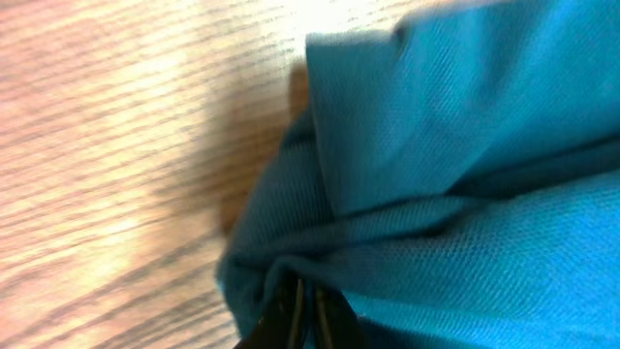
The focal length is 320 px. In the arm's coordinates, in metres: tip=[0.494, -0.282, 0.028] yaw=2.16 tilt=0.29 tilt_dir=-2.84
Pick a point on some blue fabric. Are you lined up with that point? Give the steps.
Blue fabric: at (412, 207)
Spot straight below the gripper: (302, 248)
Gap right in the image ≈ 0.029 m
Gap up in the image ≈ 0.025 m
Image right, in the arm's axes = (cos(yaw), sin(yaw)) = (cos(2.16), sin(2.16)) = (-0.556, 0.831)
Image up, in the arm's axes = (-sin(yaw), cos(yaw)) = (-0.831, -0.556)
Move = gap right × image right + gap up × image up = 0.029 × (-0.556, 0.831) + 0.025 × (-0.831, -0.556) = (-0.037, 0.010) m
Target = tip + move = (0.494, -0.282) + (-0.037, 0.010) = (0.457, -0.272) m
Distance to move = √((-0.037)² + 0.010²) = 0.038 m
Lined up (within 0.02 m)? 0.038 ≥ 0.02, so no
